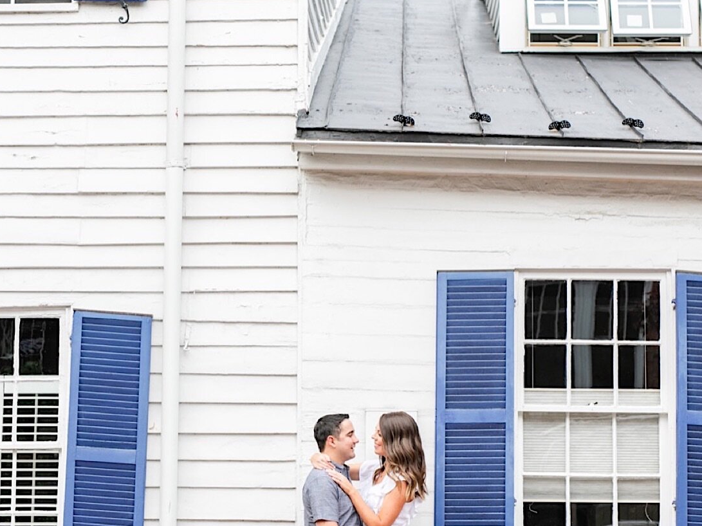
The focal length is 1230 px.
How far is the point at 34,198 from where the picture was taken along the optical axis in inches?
293

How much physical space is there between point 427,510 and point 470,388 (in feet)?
2.47

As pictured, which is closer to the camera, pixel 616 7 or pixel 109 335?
pixel 109 335

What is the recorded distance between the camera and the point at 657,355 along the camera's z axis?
732 centimetres

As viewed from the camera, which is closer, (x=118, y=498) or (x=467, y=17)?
(x=118, y=498)

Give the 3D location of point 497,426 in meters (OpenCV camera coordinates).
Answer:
(0.84, 0.95, 7.12)

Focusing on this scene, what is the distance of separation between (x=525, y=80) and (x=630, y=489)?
2872 millimetres

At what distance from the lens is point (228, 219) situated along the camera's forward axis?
736 centimetres

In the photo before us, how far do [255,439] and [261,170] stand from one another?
1603mm

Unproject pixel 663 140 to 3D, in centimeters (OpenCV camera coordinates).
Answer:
(182, -71, 723)

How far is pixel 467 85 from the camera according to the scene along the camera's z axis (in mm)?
8184

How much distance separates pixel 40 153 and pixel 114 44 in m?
0.80

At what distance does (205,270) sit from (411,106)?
1636 millimetres

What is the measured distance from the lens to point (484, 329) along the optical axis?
7202 mm

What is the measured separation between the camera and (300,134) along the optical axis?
724 cm

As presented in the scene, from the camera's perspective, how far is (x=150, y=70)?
24.6 feet

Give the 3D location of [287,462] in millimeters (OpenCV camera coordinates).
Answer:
(-366, 1156, 7142)

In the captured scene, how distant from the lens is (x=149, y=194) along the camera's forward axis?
7.39m

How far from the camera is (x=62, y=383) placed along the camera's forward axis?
7.27 m

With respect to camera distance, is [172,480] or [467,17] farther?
[467,17]

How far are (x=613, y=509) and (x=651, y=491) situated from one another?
252 millimetres
